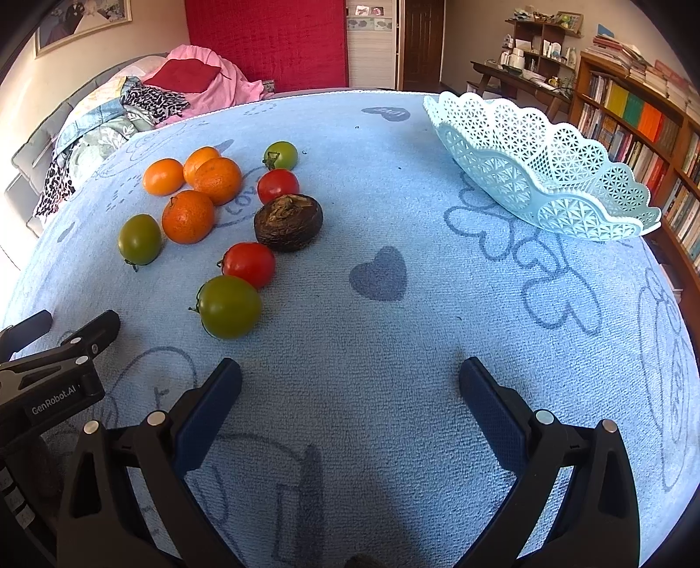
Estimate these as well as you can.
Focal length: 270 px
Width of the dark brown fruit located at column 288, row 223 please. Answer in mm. 40
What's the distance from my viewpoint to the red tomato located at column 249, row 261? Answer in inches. 4.9
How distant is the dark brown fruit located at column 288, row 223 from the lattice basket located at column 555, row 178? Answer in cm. 25.8
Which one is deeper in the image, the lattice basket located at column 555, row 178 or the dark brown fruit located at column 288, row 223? lattice basket
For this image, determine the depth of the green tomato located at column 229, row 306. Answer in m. 0.105
